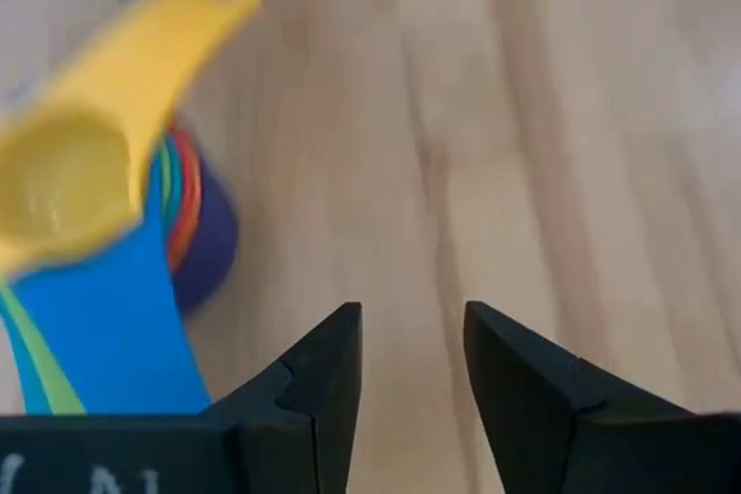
Query: Is it a move to the right to line the TCP up with the blue handle seen at (111, 336)? (Y/N)
Result: N
Query: I'm trying to aim at the yellow cup seen at (54, 192) — tell me the sideways and up/down shift. Measure in centimetres.
Result: left by 12 cm / up by 2 cm
Query: How far must I push the gripper forward so the fingertips line up with the yellow cup seen at (54, 192), in centimetres?
Result: 5 cm
Query: From where this photo was taken, how far away is the blue handle seen at (111, 336), in centimetres?
Result: 13 cm
